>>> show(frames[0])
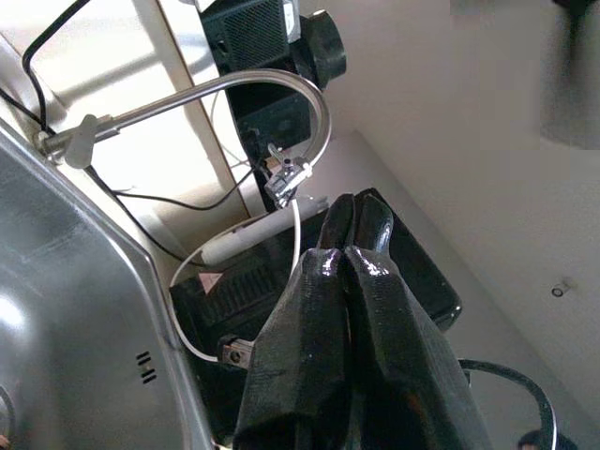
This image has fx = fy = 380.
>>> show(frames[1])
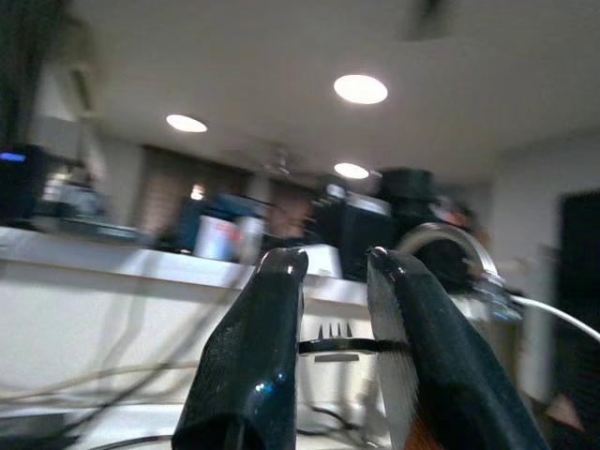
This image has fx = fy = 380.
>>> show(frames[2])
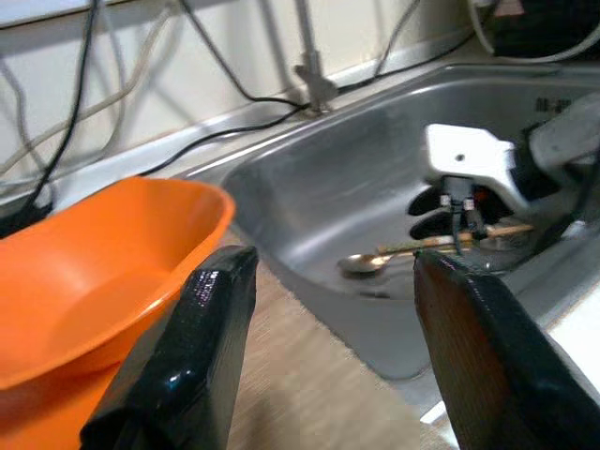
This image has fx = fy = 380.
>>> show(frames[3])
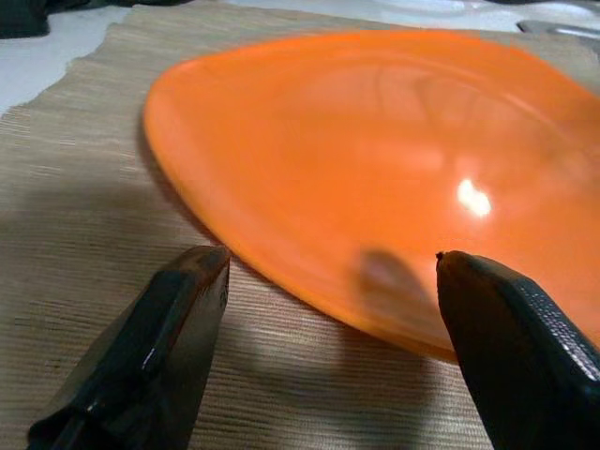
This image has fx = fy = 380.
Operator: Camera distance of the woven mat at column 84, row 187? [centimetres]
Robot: 14.3
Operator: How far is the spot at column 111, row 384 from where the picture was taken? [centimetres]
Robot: 5.5
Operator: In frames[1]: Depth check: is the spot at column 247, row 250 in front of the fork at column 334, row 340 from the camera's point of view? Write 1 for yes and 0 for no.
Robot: 0
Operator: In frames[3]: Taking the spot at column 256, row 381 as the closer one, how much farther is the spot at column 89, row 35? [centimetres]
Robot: 14.7
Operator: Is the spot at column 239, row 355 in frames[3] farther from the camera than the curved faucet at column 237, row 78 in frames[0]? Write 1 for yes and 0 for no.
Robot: 0
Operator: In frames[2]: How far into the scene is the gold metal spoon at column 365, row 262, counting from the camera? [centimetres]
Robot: 53.5
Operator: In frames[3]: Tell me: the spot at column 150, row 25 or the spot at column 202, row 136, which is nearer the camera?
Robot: spot at column 202, row 136
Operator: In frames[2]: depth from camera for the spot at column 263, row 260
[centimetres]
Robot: 29.1
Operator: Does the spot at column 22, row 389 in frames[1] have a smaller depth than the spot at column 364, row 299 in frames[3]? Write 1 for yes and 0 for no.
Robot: 0
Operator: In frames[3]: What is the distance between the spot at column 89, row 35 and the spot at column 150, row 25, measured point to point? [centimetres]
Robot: 4.0
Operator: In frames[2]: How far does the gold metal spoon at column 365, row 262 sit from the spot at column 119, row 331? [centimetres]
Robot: 41.0
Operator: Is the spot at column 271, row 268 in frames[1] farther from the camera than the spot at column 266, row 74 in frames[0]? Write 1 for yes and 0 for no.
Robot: 0
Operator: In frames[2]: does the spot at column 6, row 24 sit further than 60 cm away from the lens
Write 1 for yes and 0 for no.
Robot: 0
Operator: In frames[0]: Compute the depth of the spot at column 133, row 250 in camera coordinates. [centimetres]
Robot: 61.7
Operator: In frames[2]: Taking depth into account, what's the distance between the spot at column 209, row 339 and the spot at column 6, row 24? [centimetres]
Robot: 50.0
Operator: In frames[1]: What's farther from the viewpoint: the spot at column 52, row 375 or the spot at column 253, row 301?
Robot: spot at column 52, row 375
